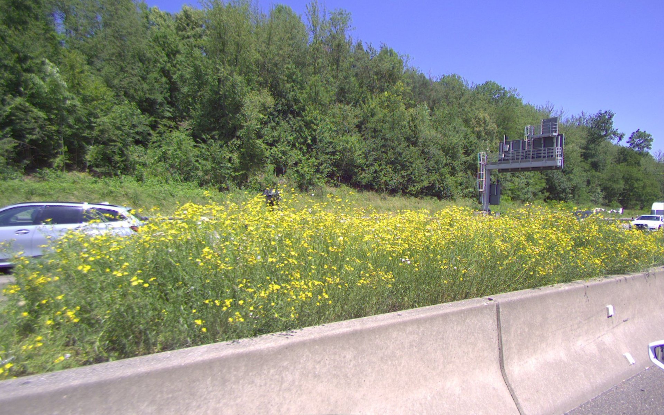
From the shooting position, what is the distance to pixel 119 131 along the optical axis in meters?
27.8

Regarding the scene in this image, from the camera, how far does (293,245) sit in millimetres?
2169

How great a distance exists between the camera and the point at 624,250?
373 cm

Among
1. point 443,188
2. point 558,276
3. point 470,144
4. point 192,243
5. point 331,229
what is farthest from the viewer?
point 470,144

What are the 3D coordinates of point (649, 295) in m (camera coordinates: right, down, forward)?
(3.64, 0.94, 3.93)

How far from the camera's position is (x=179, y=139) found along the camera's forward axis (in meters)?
29.5

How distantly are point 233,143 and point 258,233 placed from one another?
3049 cm

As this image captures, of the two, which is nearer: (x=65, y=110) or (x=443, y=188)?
(x=65, y=110)

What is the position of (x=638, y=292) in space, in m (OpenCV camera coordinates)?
(3.34, 0.87, 3.74)

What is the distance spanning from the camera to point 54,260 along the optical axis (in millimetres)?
7102

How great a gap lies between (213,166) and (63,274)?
24.2 meters

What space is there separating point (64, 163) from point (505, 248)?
111 ft

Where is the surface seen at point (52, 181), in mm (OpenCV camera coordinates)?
(-18006, -1778, 21714)

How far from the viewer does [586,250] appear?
3591 mm

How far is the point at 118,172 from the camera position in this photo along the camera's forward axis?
2450 centimetres

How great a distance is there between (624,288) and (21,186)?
88.2 ft

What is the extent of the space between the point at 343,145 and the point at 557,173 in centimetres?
4640

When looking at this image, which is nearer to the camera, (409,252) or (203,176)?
(409,252)

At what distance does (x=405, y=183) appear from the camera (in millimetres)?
41740

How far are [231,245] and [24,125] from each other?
3173 cm

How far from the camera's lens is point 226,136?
32078 mm

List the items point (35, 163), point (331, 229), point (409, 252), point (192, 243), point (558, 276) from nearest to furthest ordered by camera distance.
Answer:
point (192, 243) → point (331, 229) → point (409, 252) → point (558, 276) → point (35, 163)

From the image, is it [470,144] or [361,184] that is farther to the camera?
[470,144]
